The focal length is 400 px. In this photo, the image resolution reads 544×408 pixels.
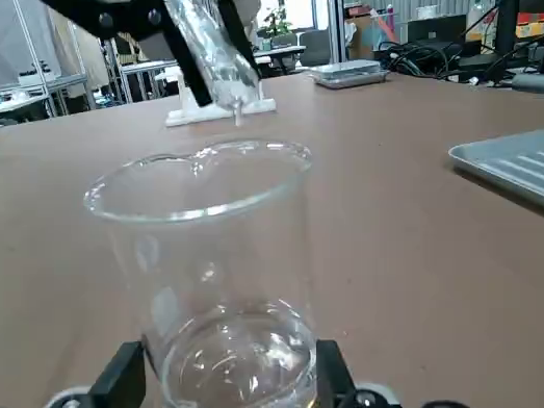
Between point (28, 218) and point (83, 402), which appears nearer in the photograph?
point (83, 402)

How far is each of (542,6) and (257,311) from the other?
3.766 feet

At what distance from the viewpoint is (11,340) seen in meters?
0.223

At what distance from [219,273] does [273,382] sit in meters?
0.052

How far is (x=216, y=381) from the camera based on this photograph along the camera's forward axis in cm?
14.3

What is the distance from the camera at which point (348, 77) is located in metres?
0.940

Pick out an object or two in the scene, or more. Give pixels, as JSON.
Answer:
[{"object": "beaker", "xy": [203, 272]}]

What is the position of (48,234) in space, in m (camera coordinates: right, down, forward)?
(-0.208, 0.029, 0.364)

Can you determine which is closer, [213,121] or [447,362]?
[447,362]

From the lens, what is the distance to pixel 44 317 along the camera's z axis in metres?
0.240

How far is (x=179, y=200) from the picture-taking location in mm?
145

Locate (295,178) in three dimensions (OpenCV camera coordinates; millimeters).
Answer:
(7, -8, 122)

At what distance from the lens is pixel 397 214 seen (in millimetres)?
307

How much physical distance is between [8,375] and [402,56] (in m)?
1.068

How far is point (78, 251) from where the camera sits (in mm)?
322

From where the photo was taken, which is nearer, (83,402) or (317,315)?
(83,402)

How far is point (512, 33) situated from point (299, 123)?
69.3 cm

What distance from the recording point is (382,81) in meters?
0.956
